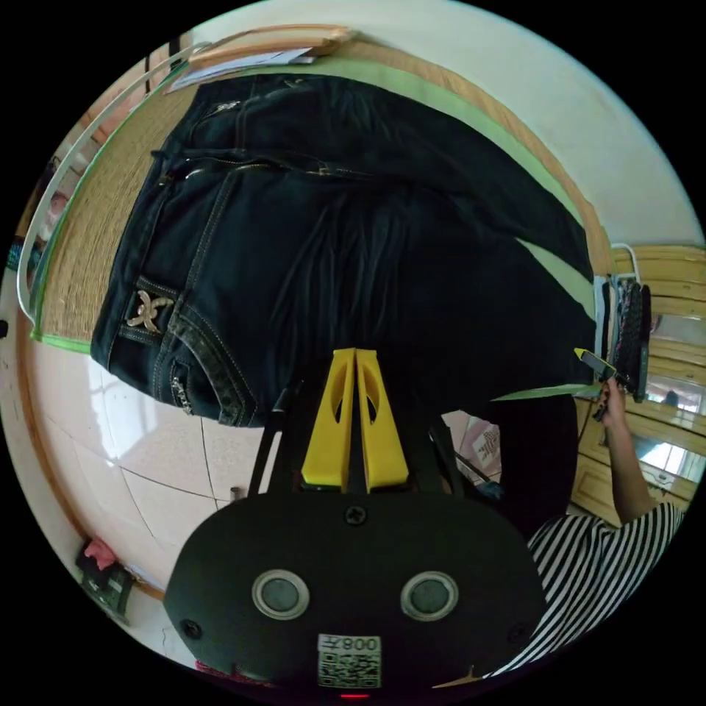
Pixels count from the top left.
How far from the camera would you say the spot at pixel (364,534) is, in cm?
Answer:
Approximately 4.2 cm
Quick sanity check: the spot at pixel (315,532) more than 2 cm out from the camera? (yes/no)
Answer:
Yes
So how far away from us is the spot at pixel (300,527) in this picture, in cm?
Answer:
Approximately 4.3 cm
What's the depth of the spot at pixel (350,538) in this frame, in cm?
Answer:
Approximately 4.1 cm
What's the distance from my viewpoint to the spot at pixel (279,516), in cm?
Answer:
Approximately 4.5 cm
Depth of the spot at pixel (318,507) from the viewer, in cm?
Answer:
Approximately 4.8 cm
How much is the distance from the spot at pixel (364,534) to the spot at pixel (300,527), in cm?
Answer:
Approximately 1.7 cm
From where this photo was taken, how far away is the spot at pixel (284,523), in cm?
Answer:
Approximately 4.3 cm
